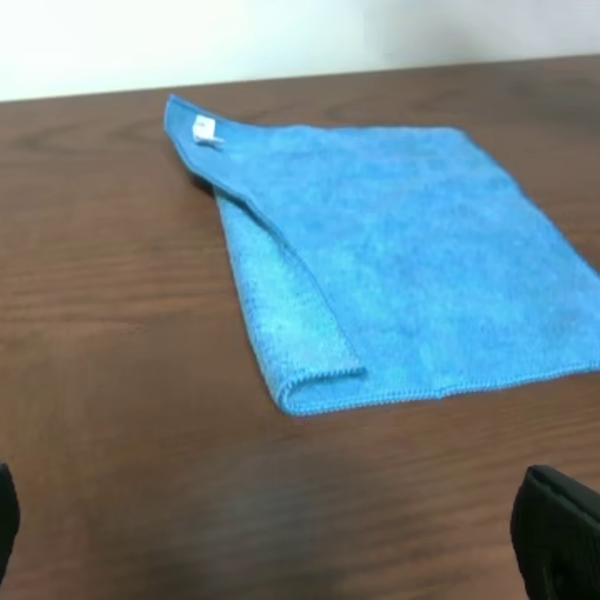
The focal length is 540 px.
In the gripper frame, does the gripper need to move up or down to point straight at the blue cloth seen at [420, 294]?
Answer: down
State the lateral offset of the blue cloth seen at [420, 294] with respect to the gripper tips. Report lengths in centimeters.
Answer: right by 10.3
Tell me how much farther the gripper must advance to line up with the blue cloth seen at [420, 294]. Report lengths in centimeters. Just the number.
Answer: 24.5
